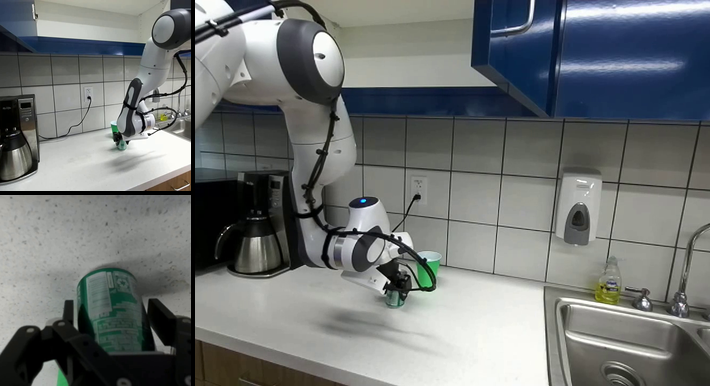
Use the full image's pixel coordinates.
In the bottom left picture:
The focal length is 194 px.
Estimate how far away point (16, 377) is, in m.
0.08
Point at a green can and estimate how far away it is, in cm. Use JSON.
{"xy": [116, 319], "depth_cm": 13.2}
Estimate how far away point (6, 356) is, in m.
0.09
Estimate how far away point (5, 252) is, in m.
0.16
